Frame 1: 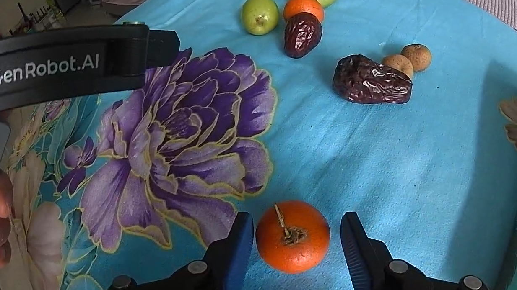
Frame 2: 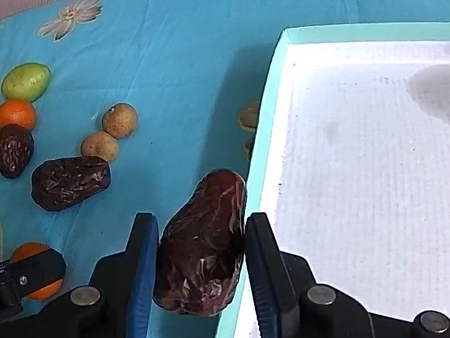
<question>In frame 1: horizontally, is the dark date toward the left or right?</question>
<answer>right</answer>
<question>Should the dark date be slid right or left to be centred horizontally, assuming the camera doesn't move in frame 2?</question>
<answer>right</answer>
